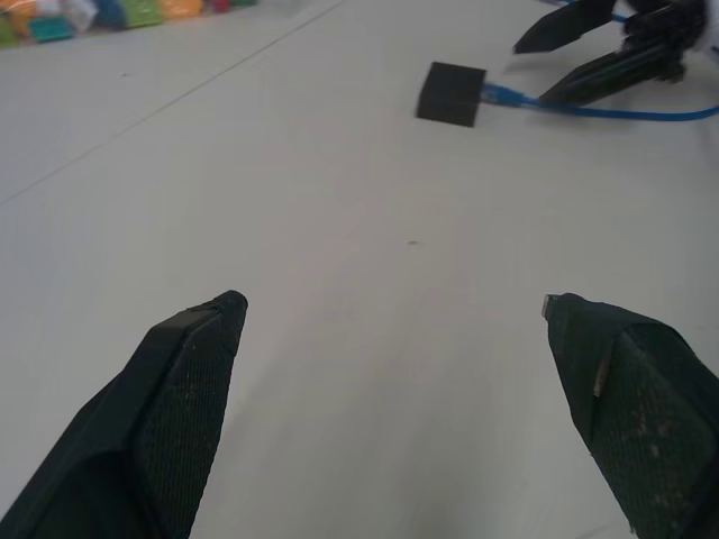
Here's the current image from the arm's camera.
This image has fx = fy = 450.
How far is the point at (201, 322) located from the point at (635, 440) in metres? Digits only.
0.074
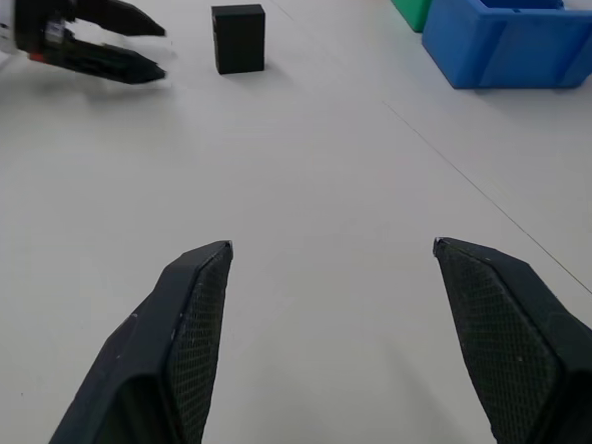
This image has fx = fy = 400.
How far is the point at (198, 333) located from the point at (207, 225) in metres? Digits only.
0.183
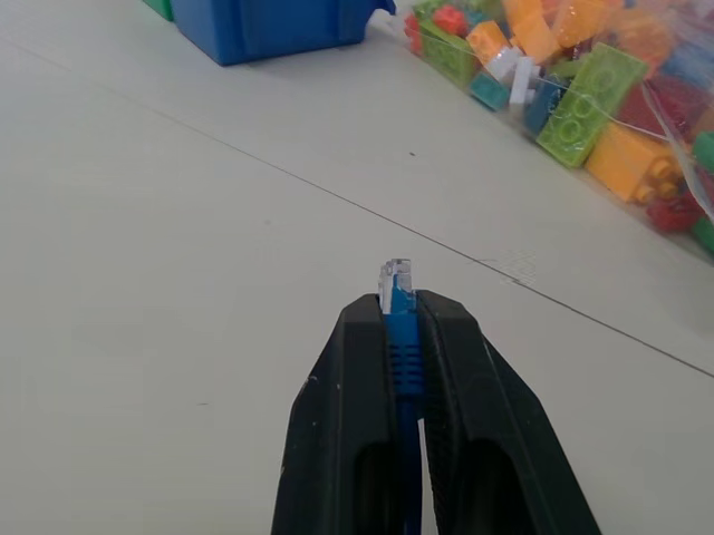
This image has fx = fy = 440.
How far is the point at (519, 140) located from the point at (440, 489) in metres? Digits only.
0.287
